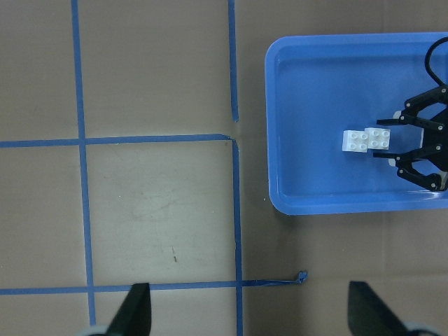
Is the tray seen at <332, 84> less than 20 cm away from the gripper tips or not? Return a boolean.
false
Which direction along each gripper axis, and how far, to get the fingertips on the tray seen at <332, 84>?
right by 15.5 cm, up by 15.3 cm, forward by 36.7 cm
